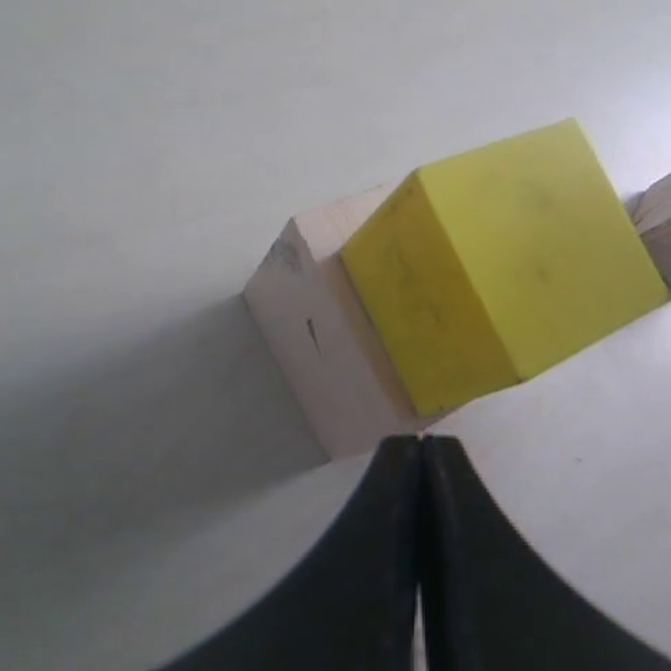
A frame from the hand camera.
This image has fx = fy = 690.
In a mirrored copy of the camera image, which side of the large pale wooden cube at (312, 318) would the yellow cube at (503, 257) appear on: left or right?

left

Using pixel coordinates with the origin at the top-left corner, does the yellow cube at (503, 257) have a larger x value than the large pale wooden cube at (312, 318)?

yes

